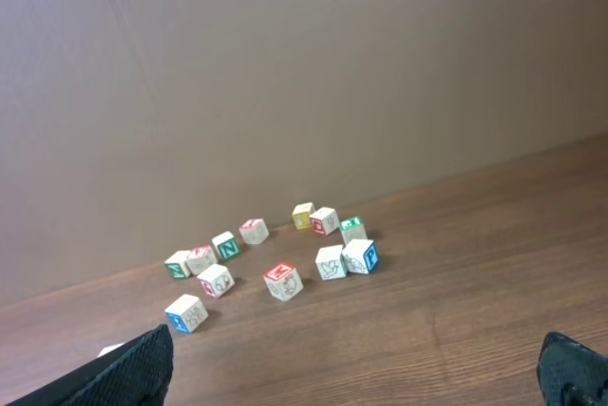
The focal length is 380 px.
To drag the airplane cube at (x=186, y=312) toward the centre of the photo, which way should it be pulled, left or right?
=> right
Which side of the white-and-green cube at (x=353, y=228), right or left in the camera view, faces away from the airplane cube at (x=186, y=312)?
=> right
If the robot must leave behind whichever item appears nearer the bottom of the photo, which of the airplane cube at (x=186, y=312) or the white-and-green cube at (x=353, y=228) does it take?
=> the white-and-green cube
